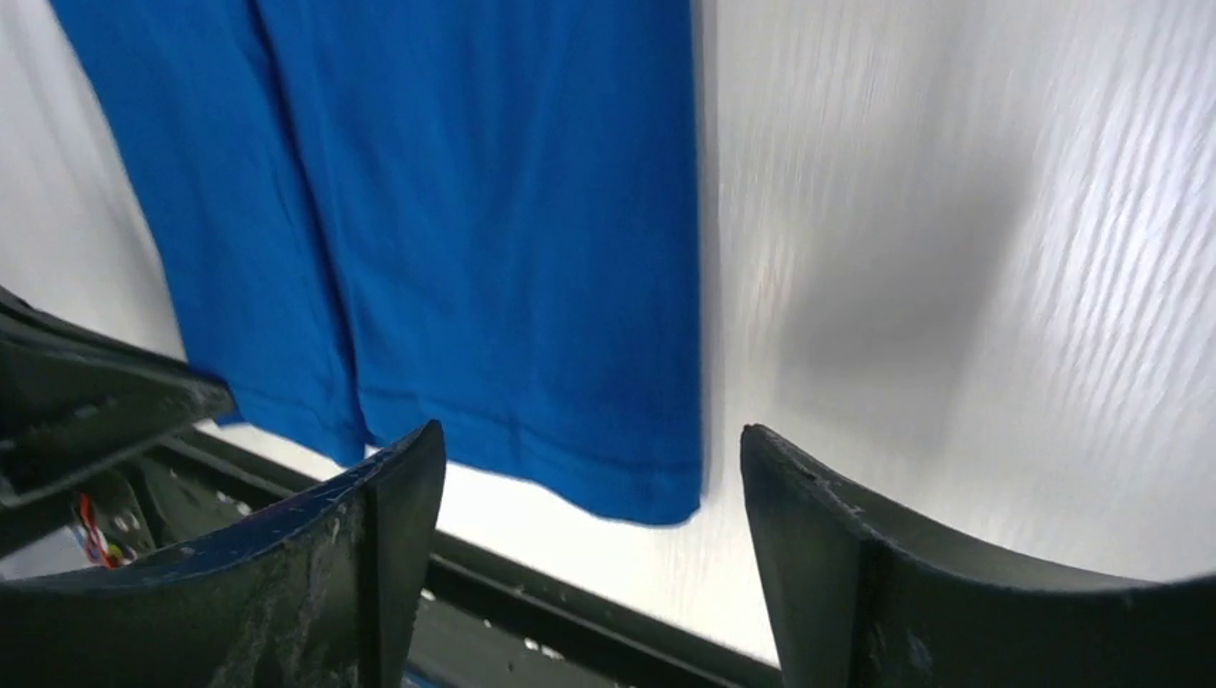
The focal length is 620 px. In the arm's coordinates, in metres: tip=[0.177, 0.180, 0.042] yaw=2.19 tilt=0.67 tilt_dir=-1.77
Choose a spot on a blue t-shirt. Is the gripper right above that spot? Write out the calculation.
Blue t-shirt: at (488, 230)
Spot straight below the gripper: (640, 389)
Gap right in the image ~ -0.048 m
Gap up in the image ~ 0.039 m
Image right, in the arm's axes = (cos(yaw), sin(yaw)) = (cos(2.19), sin(2.19)) = (-0.580, 0.814)
Image up, in the arm's axes = (-sin(yaw), cos(yaw)) = (-0.814, -0.580)
Move = gap right * image right + gap up * image up = -0.048 * (-0.580, 0.814) + 0.039 * (-0.814, -0.580) = (-0.004, -0.062) m
Goal = tip + move = (0.177, 0.180) + (-0.004, -0.062) = (0.173, 0.118) m
Distance to move = sqrt((-0.004)**2 + (-0.062)**2) = 0.062 m
Lined up (within 0.02 m)? 0.062 >= 0.02, so no
